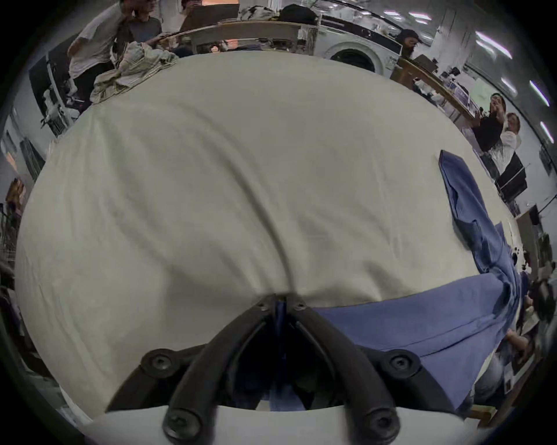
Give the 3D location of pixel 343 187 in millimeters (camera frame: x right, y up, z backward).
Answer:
(56, 31, -135)

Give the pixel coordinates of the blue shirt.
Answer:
[422,319]

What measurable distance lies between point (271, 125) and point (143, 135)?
15.5 centimetres

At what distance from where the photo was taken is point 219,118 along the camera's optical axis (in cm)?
15.1

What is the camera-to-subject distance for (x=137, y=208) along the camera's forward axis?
0.105 meters

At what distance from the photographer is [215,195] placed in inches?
4.73

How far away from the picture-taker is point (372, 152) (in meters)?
0.158

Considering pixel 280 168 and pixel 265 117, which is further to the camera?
pixel 265 117

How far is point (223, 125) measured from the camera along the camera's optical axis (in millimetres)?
146

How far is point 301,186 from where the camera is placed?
131mm

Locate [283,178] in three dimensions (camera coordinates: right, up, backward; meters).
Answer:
(0.004, 0.036, -0.131)

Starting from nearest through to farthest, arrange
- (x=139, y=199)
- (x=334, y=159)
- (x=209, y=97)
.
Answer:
(x=139, y=199), (x=334, y=159), (x=209, y=97)

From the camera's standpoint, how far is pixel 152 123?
0.480 ft

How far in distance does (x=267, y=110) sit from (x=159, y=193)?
14.6cm

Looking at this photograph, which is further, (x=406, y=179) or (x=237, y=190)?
(x=406, y=179)

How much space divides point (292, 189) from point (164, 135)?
0.152 m

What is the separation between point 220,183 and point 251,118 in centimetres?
9.0

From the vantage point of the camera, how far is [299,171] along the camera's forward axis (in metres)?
0.134
